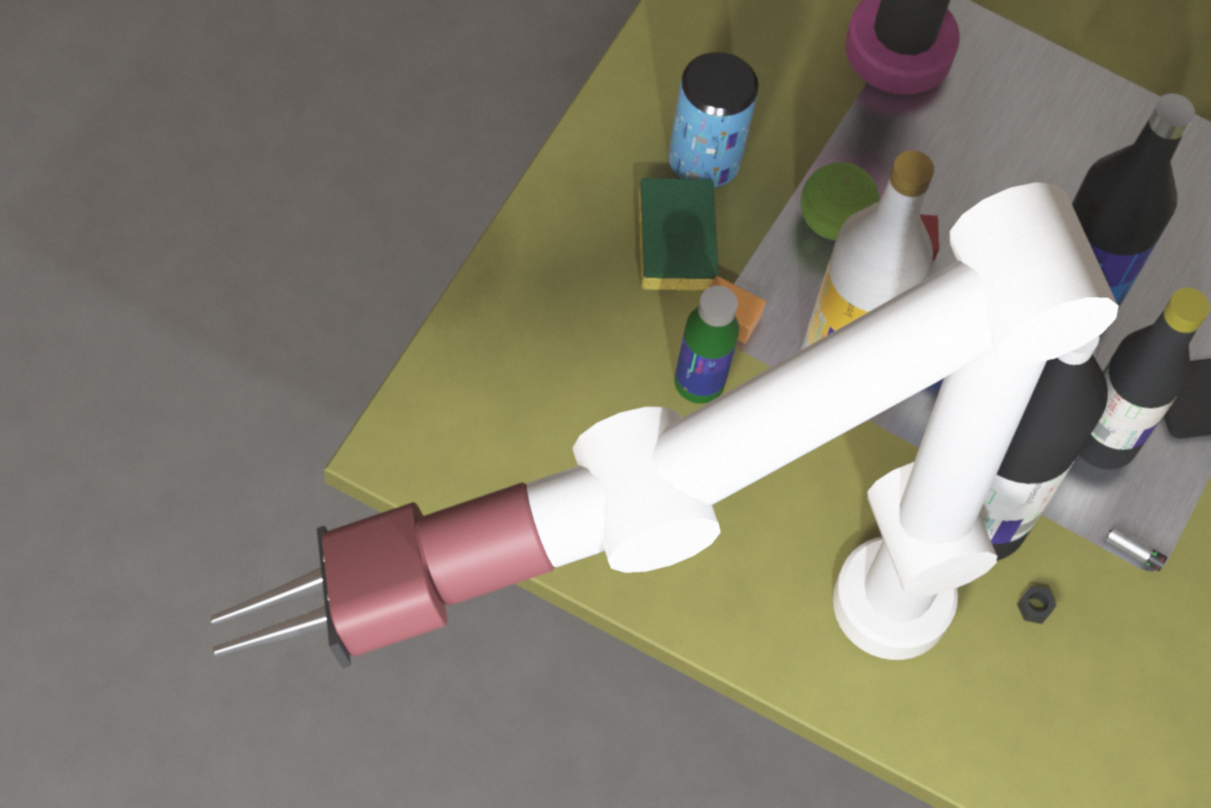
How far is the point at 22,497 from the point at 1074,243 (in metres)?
1.81

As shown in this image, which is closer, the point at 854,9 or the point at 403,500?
the point at 403,500

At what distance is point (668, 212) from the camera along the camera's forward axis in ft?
6.14

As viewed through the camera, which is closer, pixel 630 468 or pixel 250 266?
pixel 630 468

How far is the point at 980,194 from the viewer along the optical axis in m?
1.94

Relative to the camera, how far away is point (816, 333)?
1.78m

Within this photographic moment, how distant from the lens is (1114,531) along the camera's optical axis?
1777 millimetres

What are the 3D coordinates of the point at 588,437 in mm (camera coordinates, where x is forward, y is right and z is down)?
(1352, -10, 21)

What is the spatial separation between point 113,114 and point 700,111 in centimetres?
141.4

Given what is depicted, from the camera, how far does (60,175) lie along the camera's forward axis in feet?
9.64

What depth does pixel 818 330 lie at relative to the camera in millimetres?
1772

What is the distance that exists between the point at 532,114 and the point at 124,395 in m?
0.70

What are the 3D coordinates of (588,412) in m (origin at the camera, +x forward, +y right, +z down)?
(1.808, -0.014, 0.008)

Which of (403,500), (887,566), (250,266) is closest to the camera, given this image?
(887,566)

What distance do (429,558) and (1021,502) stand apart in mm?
540

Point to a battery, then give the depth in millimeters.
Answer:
(1136, 548), 1773 millimeters

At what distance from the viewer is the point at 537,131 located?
3030 mm

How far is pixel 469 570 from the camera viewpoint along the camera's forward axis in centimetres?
134.3
